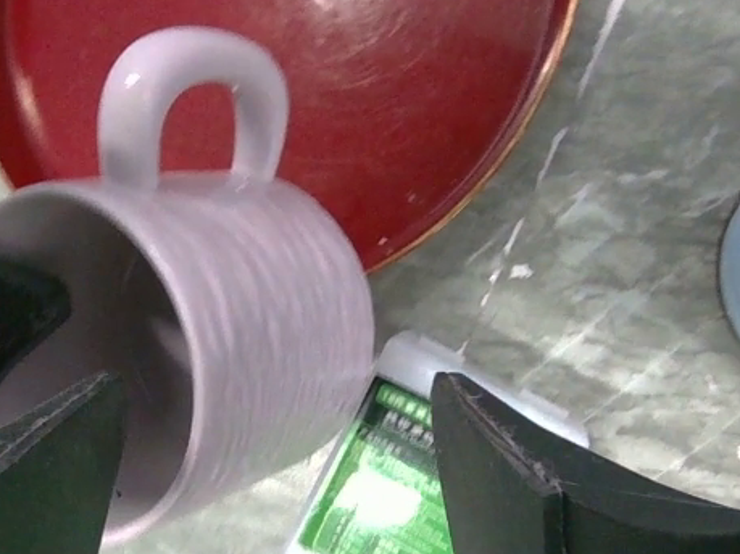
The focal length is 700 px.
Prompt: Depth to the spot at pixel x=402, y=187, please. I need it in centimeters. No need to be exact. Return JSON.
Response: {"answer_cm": 32}

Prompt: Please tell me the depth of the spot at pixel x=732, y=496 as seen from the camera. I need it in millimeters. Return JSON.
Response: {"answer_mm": 289}

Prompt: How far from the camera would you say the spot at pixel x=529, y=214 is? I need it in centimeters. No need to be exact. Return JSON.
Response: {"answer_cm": 31}

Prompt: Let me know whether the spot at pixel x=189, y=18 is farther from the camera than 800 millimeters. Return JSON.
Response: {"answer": false}

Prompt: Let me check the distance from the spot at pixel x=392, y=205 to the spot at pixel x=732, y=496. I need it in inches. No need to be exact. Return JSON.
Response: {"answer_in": 7}

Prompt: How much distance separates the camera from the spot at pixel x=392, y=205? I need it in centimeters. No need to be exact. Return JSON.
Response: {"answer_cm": 32}

